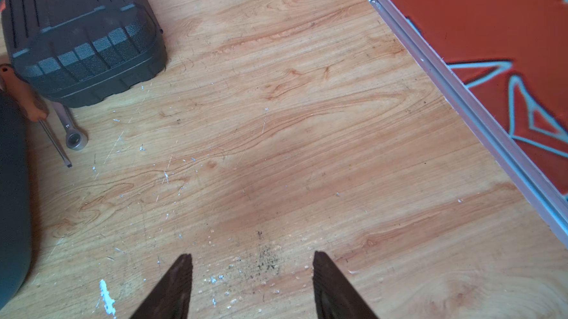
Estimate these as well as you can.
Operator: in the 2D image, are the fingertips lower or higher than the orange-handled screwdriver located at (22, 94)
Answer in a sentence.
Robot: In the 2D image, the fingertips appear lower than the orange-handled screwdriver located at (22, 94).
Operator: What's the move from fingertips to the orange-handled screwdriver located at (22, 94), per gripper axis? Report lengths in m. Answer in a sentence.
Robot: To land the fingertips on the orange-handled screwdriver located at (22, 94), translate the gripper 0.270m to the left, 0.022m up and 0.183m forward.
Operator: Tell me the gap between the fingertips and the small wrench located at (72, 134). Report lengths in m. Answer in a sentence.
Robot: The gap between the jaw tips and the small wrench located at (72, 134) is about 0.251m.
